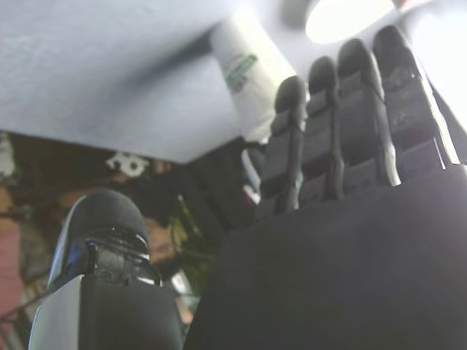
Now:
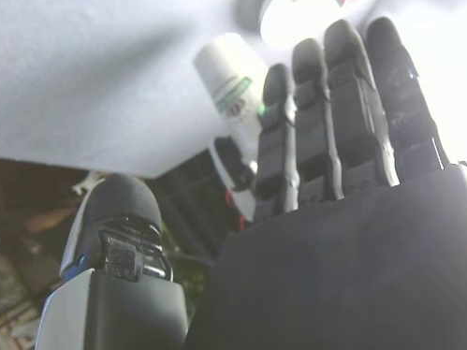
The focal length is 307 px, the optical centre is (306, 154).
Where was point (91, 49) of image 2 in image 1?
[148, 41]
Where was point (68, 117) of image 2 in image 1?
[118, 104]
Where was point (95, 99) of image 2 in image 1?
[145, 88]
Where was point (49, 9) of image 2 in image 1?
[117, 2]
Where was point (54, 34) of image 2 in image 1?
[118, 26]
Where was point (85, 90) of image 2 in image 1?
[137, 79]
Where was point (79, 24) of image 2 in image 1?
[141, 17]
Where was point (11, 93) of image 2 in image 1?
[72, 80]
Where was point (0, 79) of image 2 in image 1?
[64, 66]
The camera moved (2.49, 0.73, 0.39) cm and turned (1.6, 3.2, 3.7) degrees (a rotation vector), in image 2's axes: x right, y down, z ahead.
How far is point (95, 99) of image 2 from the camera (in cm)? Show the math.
Same point in image 1: (145, 88)
Lens distortion: small
With the camera's turn undone = (145, 88) rotated by (-1.6, -3.2, -3.7) degrees = (120, 106)
Parallax in x = 120 - 95 = 25 px
Pixels from centre = 120 - 306 = -186 px
Depth = (focal length × move right - pixels from centre × move ahead) / parallax = (307 × 2.49 - (-186) × 0.39) / 25 = (764.43 - (-72.54)) / 25 = 836.97 / 25 = 33.5 cm
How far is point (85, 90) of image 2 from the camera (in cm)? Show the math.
Same point in image 1: (137, 79)
Lens distortion: small
With the camera's turn undone = (137, 79) rotated by (-1.6, -3.2, -3.7) degrees = (111, 98)
Parallax in x = 111 - 85 = 26 px
Pixels from centre = 111 - 306 = -195 px
Depth = (focal length × move right - pixels from centre × move ahead) / parallax = (307 × 2.49 - (-195) × 0.39) / 26 = (764.43 - (-76.05)) / 26 = 840.48 / 26 = 32.3 cm
